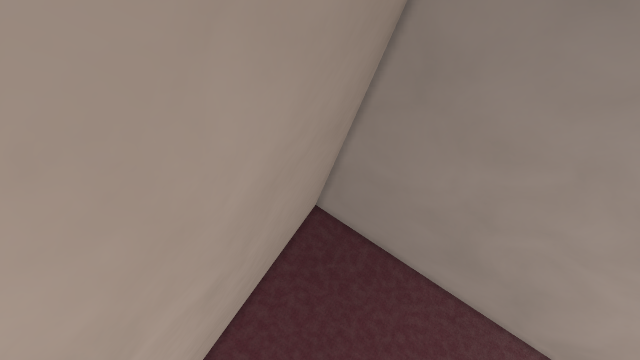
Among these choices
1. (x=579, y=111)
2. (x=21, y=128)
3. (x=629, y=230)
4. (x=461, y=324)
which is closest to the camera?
(x=21, y=128)

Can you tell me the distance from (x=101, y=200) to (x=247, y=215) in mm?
546

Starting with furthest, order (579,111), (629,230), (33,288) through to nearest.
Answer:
(629,230) → (579,111) → (33,288)

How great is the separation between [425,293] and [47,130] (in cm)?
214.5

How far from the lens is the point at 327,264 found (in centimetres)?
208.8

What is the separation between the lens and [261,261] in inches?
62.04

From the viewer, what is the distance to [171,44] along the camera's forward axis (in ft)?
1.02

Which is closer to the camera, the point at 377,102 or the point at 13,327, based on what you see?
the point at 13,327

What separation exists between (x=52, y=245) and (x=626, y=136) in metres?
1.35

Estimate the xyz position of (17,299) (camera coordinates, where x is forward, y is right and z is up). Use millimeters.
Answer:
(323, -264, -104)

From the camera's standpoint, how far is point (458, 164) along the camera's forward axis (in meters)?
1.46

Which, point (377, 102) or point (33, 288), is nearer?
point (33, 288)

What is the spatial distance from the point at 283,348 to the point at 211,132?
5.300 feet

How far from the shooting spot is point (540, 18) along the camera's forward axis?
3.190 ft

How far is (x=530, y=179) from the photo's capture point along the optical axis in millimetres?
1332

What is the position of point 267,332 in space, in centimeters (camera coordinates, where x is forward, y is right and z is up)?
(184.1, -26.0, -75.6)

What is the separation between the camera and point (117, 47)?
0.864 feet

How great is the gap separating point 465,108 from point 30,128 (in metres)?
1.26

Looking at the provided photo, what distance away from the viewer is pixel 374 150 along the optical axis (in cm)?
165.6

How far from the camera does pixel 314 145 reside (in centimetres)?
113.5

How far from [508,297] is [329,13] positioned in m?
1.82

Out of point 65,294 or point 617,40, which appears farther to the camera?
point 617,40

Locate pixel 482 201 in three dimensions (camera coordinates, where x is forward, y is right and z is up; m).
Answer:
(1.528, 0.669, -0.088)
